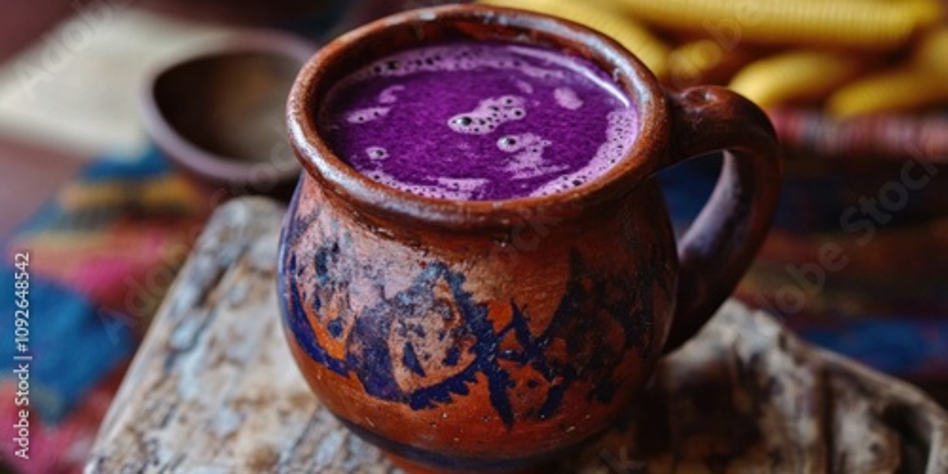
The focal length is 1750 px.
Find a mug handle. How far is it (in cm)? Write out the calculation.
Pixel: (727, 203)
Opposite edges: (691, 336), (732, 93)
Span in the image = √((732 - 691)² + (336 - 93)²) = 246 px
Physical span ≈ 6.1 cm
Depth = focal length × physical span / span in the image = 1750 × 6.1 / 246 = 43.4 cm
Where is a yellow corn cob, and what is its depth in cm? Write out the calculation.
Pixel: (795, 76)
Opposite edges: (730, 88), (863, 65)
Span in the image = √((863 - 730)² + (88 - 65)²) = 135 px
Physical span ≈ 4.7 cm
Depth = focal length × physical span / span in the image = 1750 × 4.7 / 135 = 60.9 cm
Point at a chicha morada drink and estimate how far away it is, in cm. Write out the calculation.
Pixel: (478, 122)
Opposite edges: (319, 118), (638, 122)
Span in the image = √((638 - 319)² + (122 - 118)²) = 319 px
Physical span ≈ 7.5 cm
Depth = focal length × physical span / span in the image = 1750 × 7.5 / 319 = 41.1 cm
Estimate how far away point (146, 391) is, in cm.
45.2
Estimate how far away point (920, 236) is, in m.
0.633
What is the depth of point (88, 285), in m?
0.636
